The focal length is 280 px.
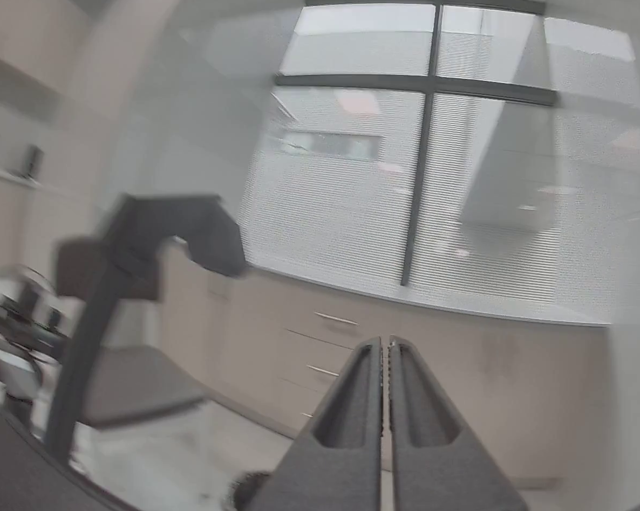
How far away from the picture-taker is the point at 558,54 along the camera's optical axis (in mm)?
981

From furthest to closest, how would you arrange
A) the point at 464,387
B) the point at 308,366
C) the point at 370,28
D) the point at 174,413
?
the point at 370,28 > the point at 308,366 > the point at 464,387 > the point at 174,413

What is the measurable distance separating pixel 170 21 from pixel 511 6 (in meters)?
2.204

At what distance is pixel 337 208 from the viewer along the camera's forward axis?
166.2 centimetres

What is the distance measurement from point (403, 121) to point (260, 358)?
149.3 centimetres

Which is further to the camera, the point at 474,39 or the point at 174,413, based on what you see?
the point at 474,39

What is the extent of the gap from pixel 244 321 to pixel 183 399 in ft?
1.887

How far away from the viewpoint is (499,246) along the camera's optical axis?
4.139 ft

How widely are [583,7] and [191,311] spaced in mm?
2572

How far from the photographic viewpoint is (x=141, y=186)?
1.251 meters

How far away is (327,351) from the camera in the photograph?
114.6 centimetres

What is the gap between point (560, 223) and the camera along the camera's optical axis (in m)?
1.109

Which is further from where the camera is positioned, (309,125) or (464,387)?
(309,125)

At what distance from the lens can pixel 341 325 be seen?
44.12 inches

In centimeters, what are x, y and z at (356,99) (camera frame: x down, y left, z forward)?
(-100.2, -21.5, 162.5)

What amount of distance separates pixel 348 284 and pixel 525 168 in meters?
1.119

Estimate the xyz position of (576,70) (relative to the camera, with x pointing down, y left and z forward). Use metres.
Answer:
(-0.893, -1.285, 0.832)

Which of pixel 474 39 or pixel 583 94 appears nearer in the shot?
pixel 583 94

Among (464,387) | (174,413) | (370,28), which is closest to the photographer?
(174,413)

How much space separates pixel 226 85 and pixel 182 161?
0.562 m

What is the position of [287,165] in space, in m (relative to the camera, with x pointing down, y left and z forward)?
(-0.588, 0.230, 1.822)

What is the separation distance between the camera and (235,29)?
140.0 centimetres

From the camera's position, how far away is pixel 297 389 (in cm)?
120.5
